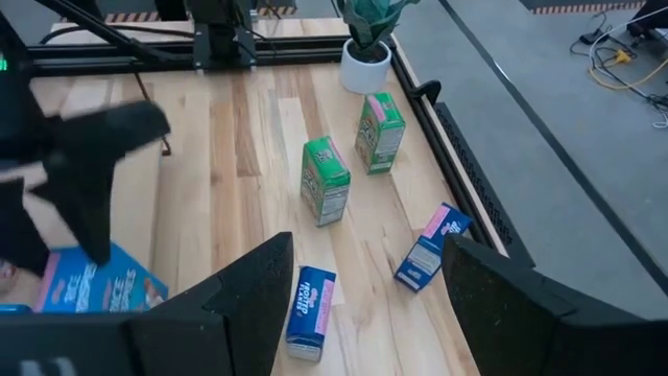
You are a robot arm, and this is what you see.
Please compute the straight-line distance between the spot at (621, 257) and the spot at (385, 180). Use feet. Tell me briefly. Answer: Around 5.6 feet, point to point.
Tell me the distance between the spot at (580, 198) and the spot at (523, 30). Use feet. Tell me briefly. Answer: Best guess: 5.8 feet.
Estimate the camera's range to the spot at (533, 150). Use feet. Tell me briefly. Answer: Close to 6.6 feet.
How far away from the viewer does the spot at (385, 180) sit (feet)? Tell me briefly. Answer: About 2.0 feet.
Pick the farther one: the spot at (653, 210) or the spot at (523, 30). Answer in a sentence. Answer: The spot at (523, 30) is more distant.
distance from camera to the spot at (580, 198) (feet)? Answer in a sentence. Answer: The spot at (580, 198) sits about 6.0 feet away.
Can you tell how far the spot at (36, 118) is from the camera (feet)? Answer in a sentence. Answer: That's 0.7 feet.
